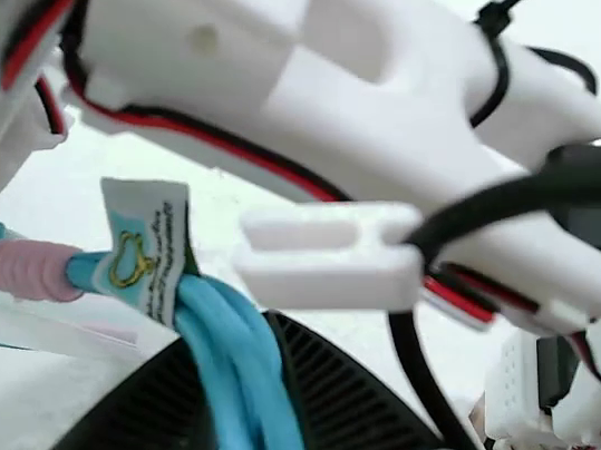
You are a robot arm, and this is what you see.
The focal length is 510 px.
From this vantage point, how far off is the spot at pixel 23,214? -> ~16.0 inches.
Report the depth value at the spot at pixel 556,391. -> ~8.0 inches.
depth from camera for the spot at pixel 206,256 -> ~15.1 inches.
